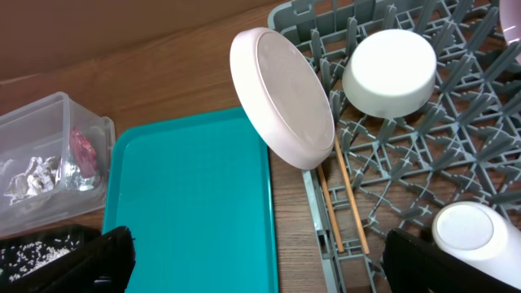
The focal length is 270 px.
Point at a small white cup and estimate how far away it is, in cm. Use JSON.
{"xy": [464, 232], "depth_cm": 23.8}
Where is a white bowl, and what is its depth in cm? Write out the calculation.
Position in the image: (389, 69)
Opposite edges: (383, 117), (395, 29)
Size in the image = √((395 − 383)² + (117 − 29)²) = 89 px
Real size ≈ 11.4 cm
Distance from the camera = focal length × real size / size in the image = 270 × 11.4 / 89 = 34.6 cm
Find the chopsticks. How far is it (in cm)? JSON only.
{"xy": [352, 198], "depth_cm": 35.1}
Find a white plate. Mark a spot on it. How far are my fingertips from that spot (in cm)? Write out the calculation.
Where the fingertips would meet: at (257, 242), depth ≈ 9.5 cm
White plate: at (280, 97), depth ≈ 27.1 cm
Forward = object depth − fingertip depth = 27.1 − 9.5 = 17.6 cm
Right of the fingertips ≈ 2.3 cm
Down from the fingertips ≈ -8.4 cm
Distance = √(forward² + right² + down²) = √(17.6² + 2.3² + (-8.4)²) = 19.6 cm
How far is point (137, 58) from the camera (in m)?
0.599
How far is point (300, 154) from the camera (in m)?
0.271
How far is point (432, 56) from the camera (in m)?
0.316
